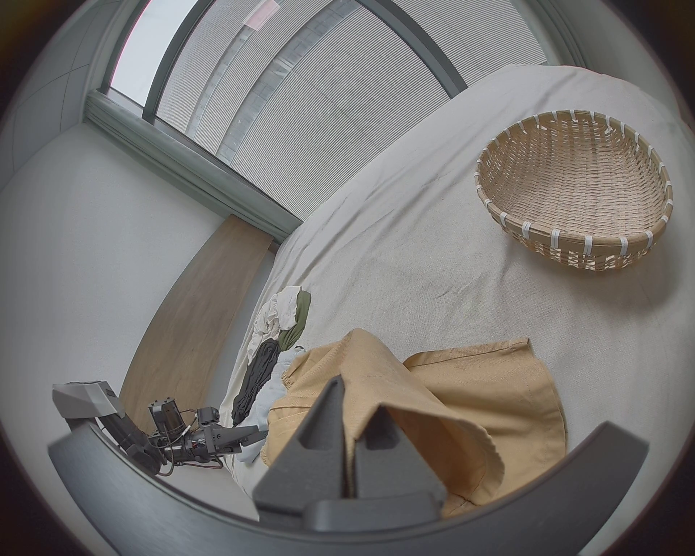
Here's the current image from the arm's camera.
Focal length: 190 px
[request] distance from camera to the spot at (436,380)? Report lengths in millimetres. No need to be exact.
[reply] Approximately 195mm.
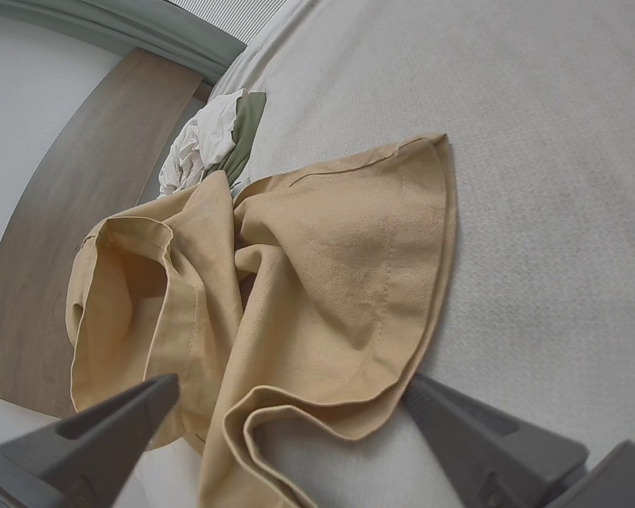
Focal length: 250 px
[request] distance from camera to the spot at (260,219)? Report lengths in millimetres. No need to be exact.
[reply] Approximately 142mm.
